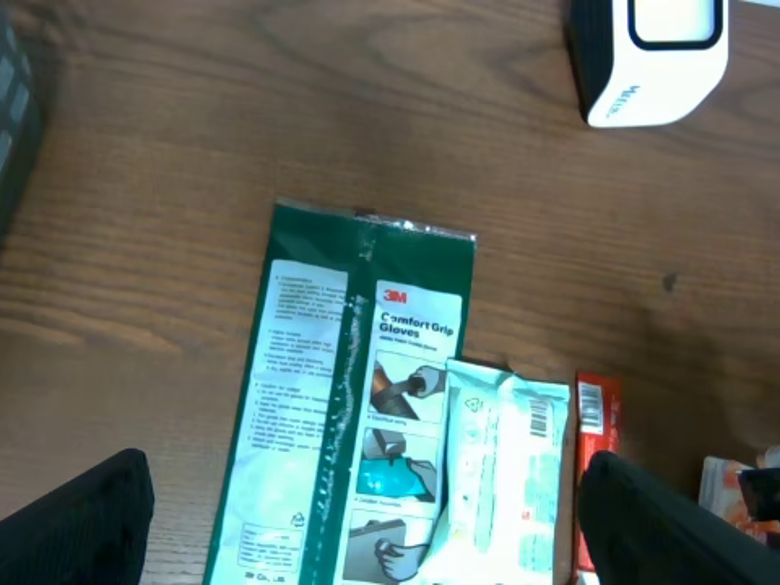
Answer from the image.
Question: how far the orange box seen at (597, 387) from gripper fingers
Answer: 12.1 inches.

